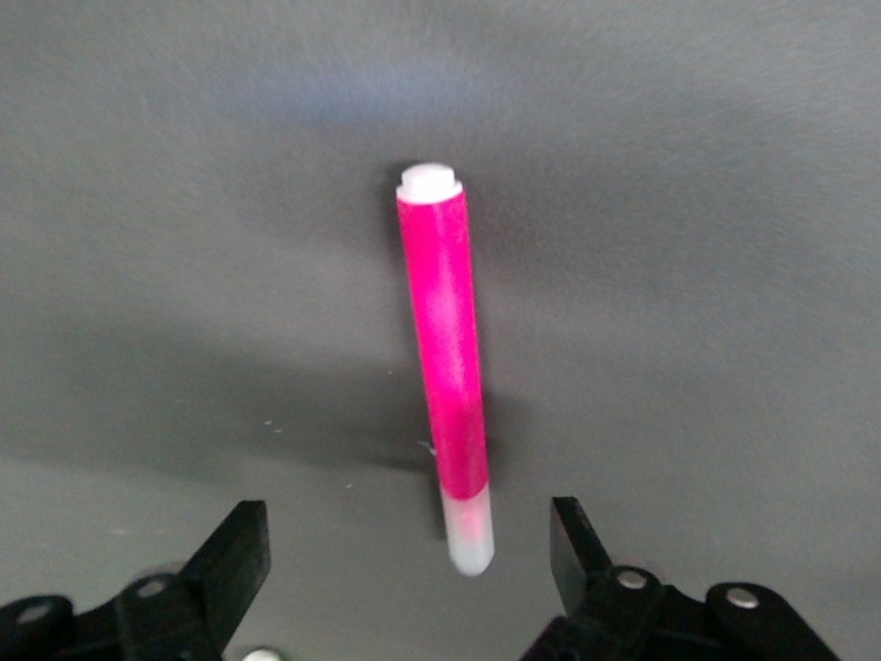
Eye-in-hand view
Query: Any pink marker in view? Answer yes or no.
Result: yes
